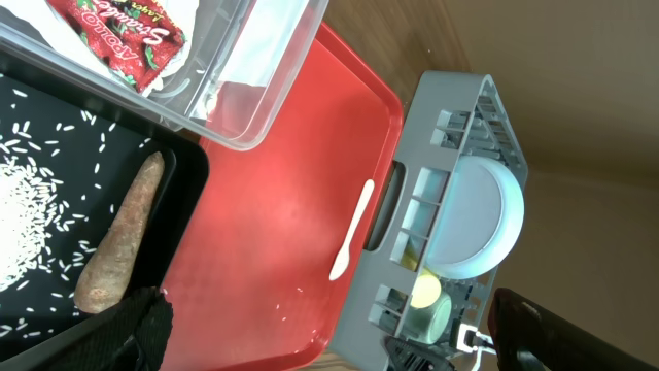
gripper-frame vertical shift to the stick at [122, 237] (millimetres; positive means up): -70
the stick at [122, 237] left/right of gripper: left
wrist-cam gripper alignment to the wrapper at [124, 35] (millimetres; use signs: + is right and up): -133, +66
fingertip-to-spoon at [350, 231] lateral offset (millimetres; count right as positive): +30
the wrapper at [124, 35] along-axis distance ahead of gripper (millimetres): 165
